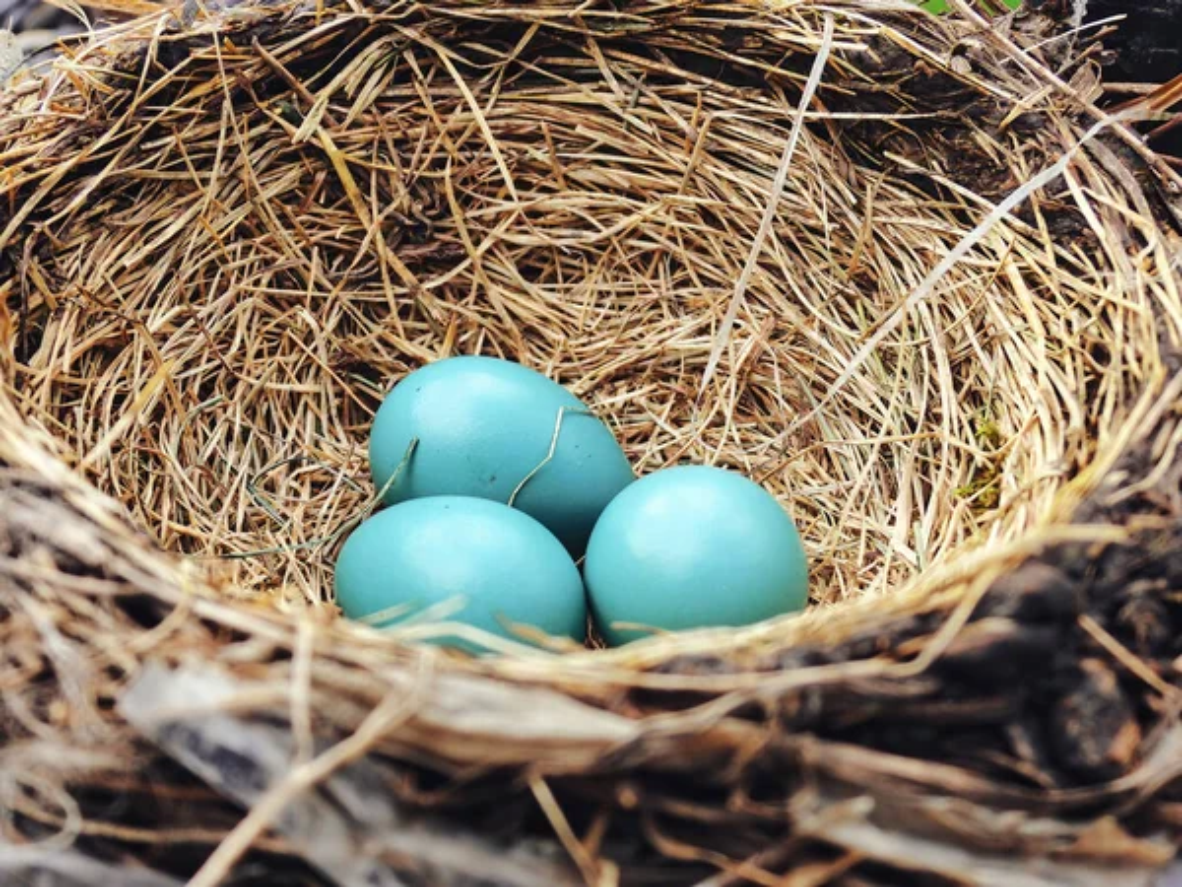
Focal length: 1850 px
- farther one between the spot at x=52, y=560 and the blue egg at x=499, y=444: the blue egg at x=499, y=444
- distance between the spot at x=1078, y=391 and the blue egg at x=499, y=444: 5.5 centimeters
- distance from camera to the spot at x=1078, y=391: 17.2 centimeters
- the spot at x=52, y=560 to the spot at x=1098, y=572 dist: 8.3 centimeters
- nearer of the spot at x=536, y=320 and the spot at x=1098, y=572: the spot at x=1098, y=572
